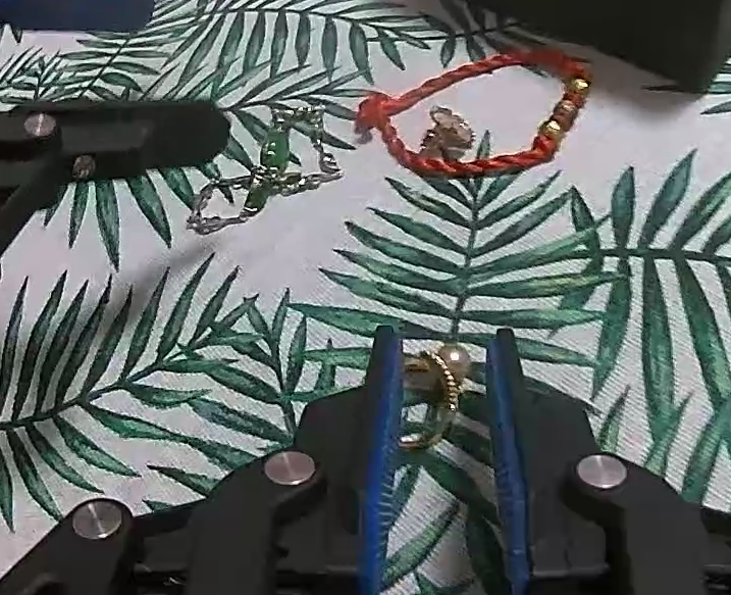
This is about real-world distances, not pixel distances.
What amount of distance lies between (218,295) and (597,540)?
122 mm

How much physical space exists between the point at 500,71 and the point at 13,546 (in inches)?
8.10

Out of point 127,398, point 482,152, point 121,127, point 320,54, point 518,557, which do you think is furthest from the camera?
point 320,54

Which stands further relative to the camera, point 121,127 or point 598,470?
point 121,127

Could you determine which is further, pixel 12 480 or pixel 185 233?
pixel 185 233

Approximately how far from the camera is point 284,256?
0.17 m

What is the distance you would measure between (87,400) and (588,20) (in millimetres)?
193

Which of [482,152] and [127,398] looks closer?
[127,398]

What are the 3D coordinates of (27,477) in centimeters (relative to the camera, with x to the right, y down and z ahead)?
(-9.2, 5.1, 14.8)

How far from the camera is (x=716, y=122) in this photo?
166mm

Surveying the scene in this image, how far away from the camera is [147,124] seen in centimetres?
13.4

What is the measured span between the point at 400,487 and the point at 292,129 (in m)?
0.12

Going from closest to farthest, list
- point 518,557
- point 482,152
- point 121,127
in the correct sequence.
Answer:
point 518,557, point 121,127, point 482,152

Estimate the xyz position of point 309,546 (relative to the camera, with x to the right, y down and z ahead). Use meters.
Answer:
(-0.007, 0.031, 0.073)

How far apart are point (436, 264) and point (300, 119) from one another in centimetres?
7.6

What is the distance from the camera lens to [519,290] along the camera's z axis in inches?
5.94

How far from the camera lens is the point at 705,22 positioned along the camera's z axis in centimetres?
15.2

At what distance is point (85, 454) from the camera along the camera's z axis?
0.487 ft

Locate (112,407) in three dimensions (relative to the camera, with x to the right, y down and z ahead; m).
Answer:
(-0.066, 0.030, 0.155)

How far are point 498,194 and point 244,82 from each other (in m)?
0.11

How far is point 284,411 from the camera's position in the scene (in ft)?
0.48

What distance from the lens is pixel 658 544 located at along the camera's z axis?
2.61 inches

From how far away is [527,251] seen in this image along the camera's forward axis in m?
0.16
